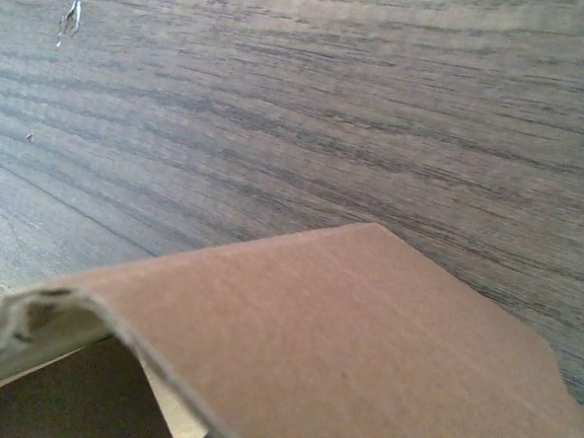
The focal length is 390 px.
Q: Is it the case that point (x=152, y=159) lies farther from the camera than point (x=474, y=17)? Answer yes or no.
A: yes
Q: distance from point (x=72, y=178) to point (x=474, y=17)?
A: Looks like 16.7 centimeters.
Q: Quick check: how far is point (x=152, y=159) from point (x=9, y=146)?
A: About 10.4 centimeters apart.
Q: Guess how far point (x=375, y=211) is from the lens.
A: Approximately 11.0 centimeters.
Q: Is point (x=72, y=178) or is point (x=168, y=48) the farther one from the camera?
A: Point (x=72, y=178) is more distant.
Q: Depth reading at point (x=504, y=71)?
A: It's roughly 9.4 centimeters from the lens.
